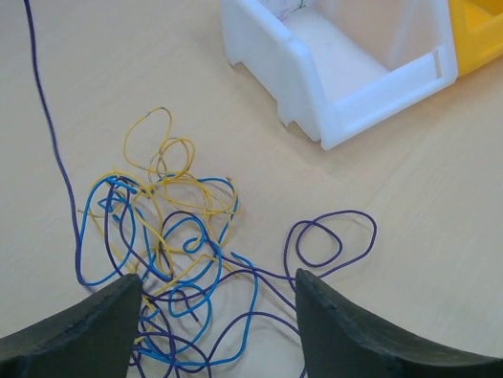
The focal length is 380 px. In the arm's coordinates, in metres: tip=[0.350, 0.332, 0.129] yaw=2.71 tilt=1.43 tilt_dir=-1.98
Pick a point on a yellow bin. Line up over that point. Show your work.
Yellow bin: pixel (491, 28)
Going straight down, the gripper lands at: (241, 348)
Offset right in the picture ≈ 0.195 m
Offset up in the picture ≈ 0.210 m
Picture right, in the arm's axes = (cos(yaw), sin(yaw)) = (cos(2.71), sin(2.71)) = (-0.908, 0.418)
Picture up, in the arm's axes = (-sin(yaw), cos(yaw)) = (-0.418, -0.908)
Move = offset right × picture right + offset up × picture up = 0.195 × (-0.908, 0.418) + 0.210 × (-0.418, -0.908) = (-0.265, -0.109) m
New position = tip + move = (0.350, 0.332) + (-0.265, -0.109) = (0.085, 0.223) m
Length of the move = √((-0.265)² + (-0.109)²) = 0.287 m
Lined up before moving (within 0.02 m)? 0.287 ≥ 0.02, so no
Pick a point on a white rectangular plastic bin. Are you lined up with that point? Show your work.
White rectangular plastic bin: pixel (341, 64)
Going straight down, the gripper lands at: (241, 348)
Offset right in the picture ≈ 0.098 m
Offset up in the picture ≈ 0.242 m
Picture right, in the arm's axes = (cos(yaw), sin(yaw)) = (cos(2.71), sin(2.71)) = (-0.908, 0.418)
Picture up, in the arm's axes = (-sin(yaw), cos(yaw)) = (-0.418, -0.908)
Move = offset right × picture right + offset up × picture up = 0.098 × (-0.908, 0.418) + 0.242 × (-0.418, -0.908) = (-0.190, -0.179) m
New position = tip + move = (0.350, 0.332) + (-0.190, -0.179) = (0.160, 0.153) m
Length of the move = √((-0.190)² + (-0.179)²) = 0.261 m
Lined up (within 0.02 m)? 0.261 ≥ 0.02, so no
